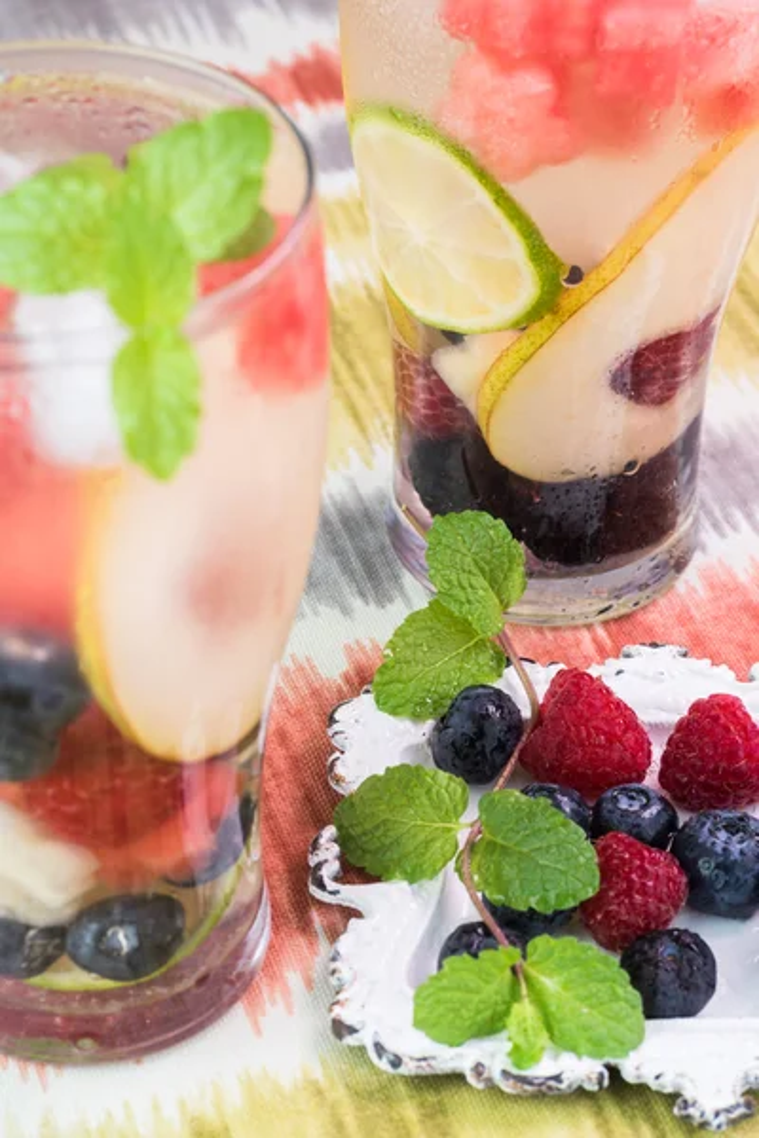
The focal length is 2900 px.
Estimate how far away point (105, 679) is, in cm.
41.6
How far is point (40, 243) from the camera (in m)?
0.397
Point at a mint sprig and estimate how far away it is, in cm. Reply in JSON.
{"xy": [498, 835], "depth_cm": 46.6}
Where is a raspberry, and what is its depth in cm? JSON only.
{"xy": [587, 736], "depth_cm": 49.1}
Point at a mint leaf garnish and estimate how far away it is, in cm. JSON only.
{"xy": [207, 177], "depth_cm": 40.1}
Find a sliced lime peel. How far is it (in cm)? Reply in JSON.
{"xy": [450, 230], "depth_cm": 50.7}
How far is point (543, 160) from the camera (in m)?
0.491
